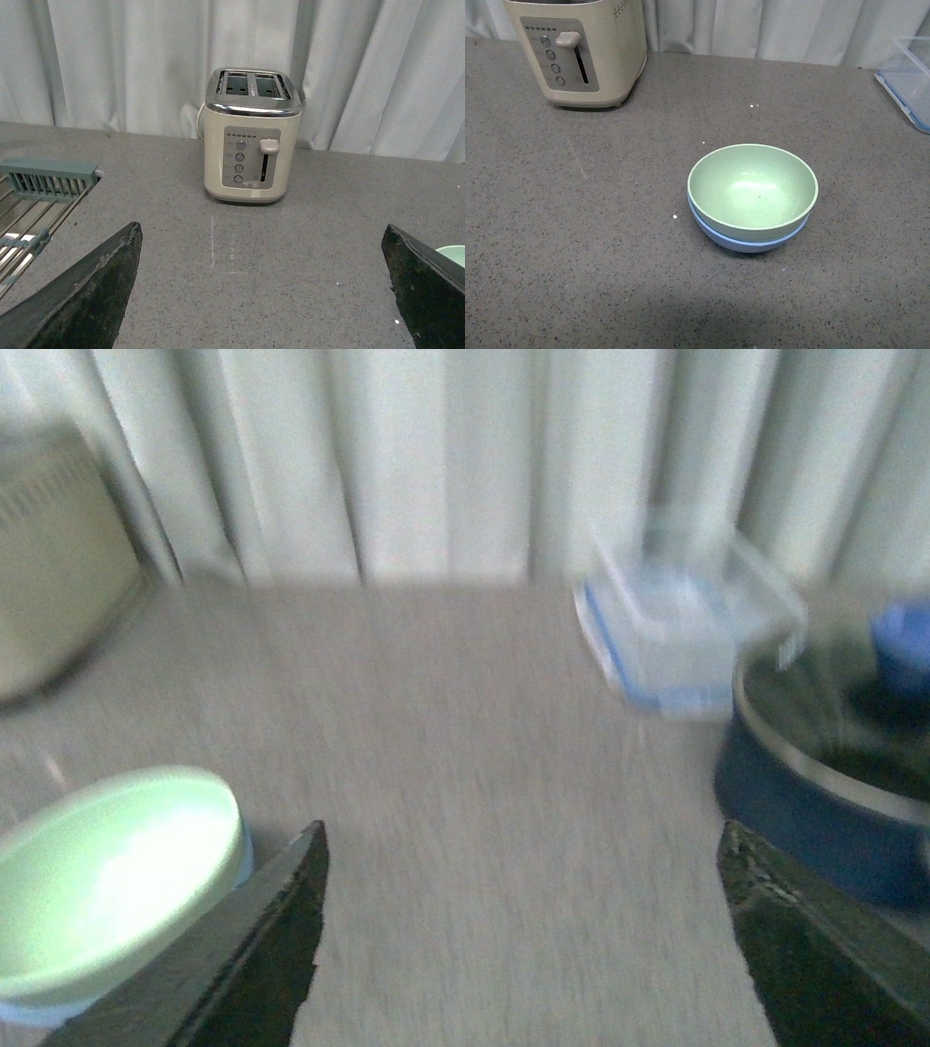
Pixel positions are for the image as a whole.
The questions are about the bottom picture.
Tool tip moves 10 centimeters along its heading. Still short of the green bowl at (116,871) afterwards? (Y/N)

Y

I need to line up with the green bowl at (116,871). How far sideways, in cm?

left 21.1

